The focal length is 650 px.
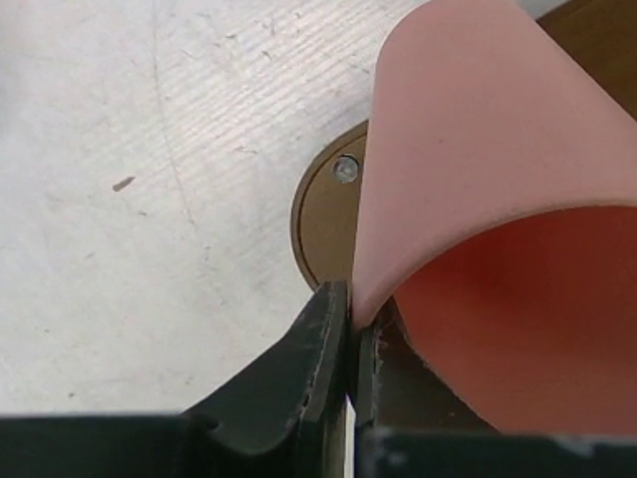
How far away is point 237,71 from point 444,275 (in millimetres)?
165

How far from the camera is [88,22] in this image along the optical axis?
1.020 feet

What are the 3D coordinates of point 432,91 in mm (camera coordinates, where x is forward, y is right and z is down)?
(159, 29, -37)

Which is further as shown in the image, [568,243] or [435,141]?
[568,243]

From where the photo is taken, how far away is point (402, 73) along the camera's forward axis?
187 mm

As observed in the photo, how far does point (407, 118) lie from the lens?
0.516 ft

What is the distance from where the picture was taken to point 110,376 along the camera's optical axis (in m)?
0.362

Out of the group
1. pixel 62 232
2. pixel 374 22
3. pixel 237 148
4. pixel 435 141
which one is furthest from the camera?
pixel 62 232

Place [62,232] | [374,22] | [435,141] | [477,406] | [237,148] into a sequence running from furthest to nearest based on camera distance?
[62,232], [237,148], [374,22], [477,406], [435,141]

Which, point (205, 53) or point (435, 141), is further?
point (205, 53)

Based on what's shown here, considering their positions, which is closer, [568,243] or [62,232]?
[568,243]

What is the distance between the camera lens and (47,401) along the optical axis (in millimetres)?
372

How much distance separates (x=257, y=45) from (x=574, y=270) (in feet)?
0.617

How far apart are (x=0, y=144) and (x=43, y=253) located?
58 mm

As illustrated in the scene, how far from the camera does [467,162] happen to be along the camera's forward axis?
12.1 centimetres

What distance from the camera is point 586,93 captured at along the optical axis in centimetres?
14.3

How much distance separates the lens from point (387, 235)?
0.398 ft

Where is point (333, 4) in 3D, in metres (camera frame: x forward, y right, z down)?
(0.295, 0.007, -0.107)

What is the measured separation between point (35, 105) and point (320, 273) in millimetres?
161

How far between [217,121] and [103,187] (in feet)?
0.222

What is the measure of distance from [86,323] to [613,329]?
0.906 ft

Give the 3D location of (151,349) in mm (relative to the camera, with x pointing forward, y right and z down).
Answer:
(355, -88, 59)

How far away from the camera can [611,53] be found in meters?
0.261
